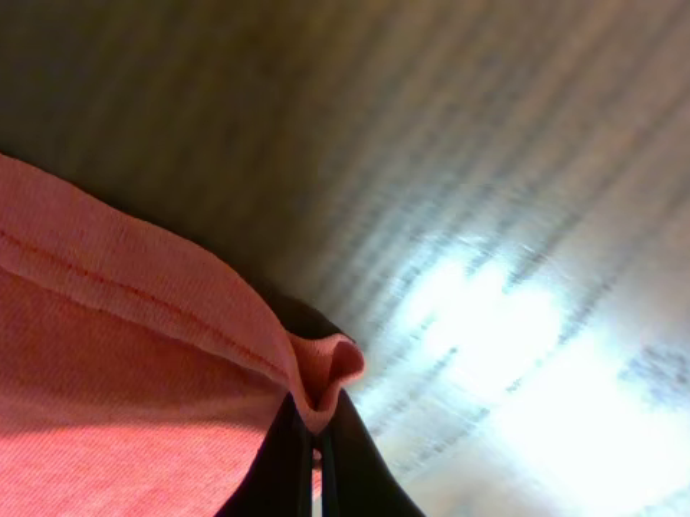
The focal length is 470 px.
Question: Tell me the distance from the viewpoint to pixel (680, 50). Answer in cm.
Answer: approximately 7.8 cm

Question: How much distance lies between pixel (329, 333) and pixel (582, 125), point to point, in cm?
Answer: approximately 5.7 cm

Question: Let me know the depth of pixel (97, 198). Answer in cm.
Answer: approximately 7.5 cm

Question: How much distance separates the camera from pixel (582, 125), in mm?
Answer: approximately 81 mm

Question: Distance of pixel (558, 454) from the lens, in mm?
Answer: approximately 111 mm

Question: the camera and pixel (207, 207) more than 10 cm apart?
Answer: no

